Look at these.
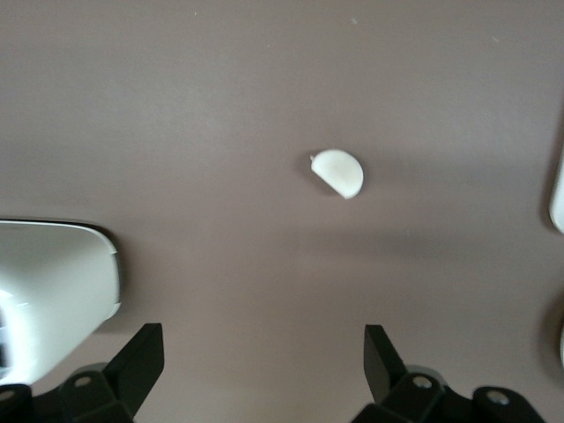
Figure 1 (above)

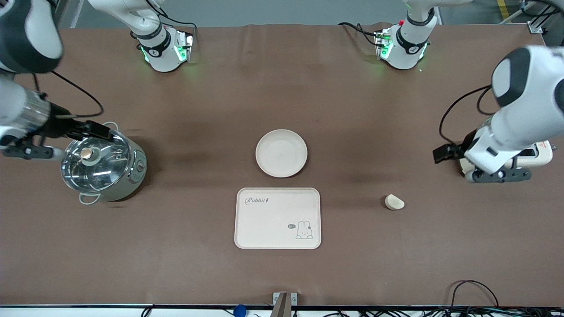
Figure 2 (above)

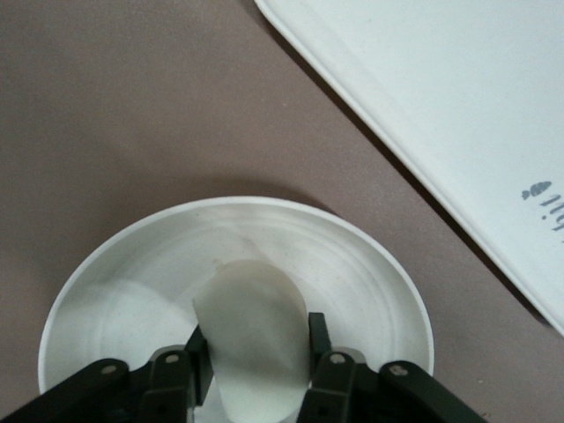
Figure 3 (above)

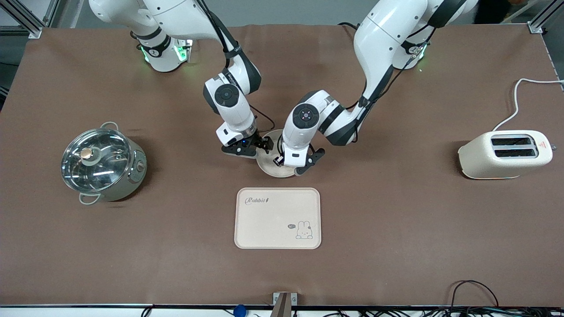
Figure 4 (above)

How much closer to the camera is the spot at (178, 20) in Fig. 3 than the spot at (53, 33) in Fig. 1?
24.6 cm
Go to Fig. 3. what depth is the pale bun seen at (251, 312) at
13.4 cm
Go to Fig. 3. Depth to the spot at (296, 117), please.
16.4 cm
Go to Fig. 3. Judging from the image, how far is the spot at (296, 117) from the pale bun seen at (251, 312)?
9.2 cm
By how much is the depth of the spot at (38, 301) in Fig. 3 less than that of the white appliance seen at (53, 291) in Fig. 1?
14.6 cm
